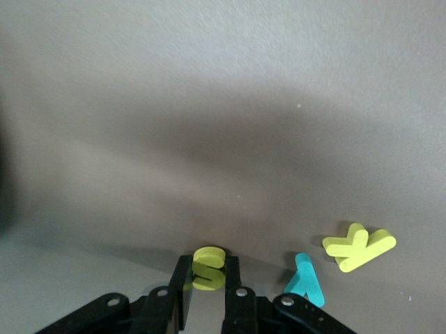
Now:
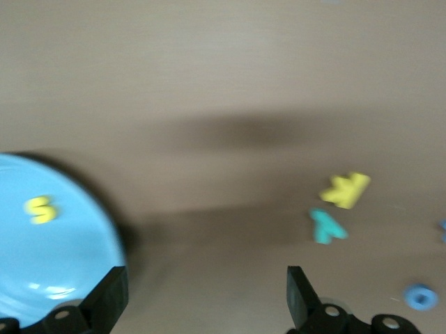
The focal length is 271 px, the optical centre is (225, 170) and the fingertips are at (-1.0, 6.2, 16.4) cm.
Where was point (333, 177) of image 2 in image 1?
[353, 226]
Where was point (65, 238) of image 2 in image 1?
out of view
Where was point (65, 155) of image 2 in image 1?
out of view
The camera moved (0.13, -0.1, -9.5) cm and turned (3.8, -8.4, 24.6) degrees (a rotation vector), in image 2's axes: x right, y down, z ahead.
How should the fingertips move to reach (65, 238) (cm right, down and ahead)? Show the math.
In image 1: out of view, so can't triangulate
Estimated depth ≈ 24.6 cm
Right of the camera = (x − centre x) × depth ÷ focal length = (65 − 225) × 24.6 ÷ 271 = -14.5 cm
Down from the camera = (y − centre y) × depth ÷ focal length = (238 − 170) × 24.6 ÷ 271 = 6.2 cm
From the fingertips = (right, down, depth) − fingertips = (-14.5, 6.2, 24.6) − (-1.0, 6.2, 16.4) = (-13.5, 0.0, 8.2) cm
Between the fingers? no
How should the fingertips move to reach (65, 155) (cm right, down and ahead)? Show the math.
In image 1: out of view, so can't triangulate
Estimated depth ≈ 23.3 cm
Right of the camera = (x − centre x) × depth ÷ focal length = (65 − 225) × 23.3 ÷ 271 = -13.8 cm
Down from the camera = (y − centre y) × depth ÷ focal length = (155 − 170) × 23.3 ÷ 271 = -1.3 cm
From the fingertips = (right, down, depth) − fingertips = (-13.8, -1.3, 23.3) − (-1.0, 6.2, 16.4) = (-12.8, -7.5, 6.9) cm
Between the fingers? no
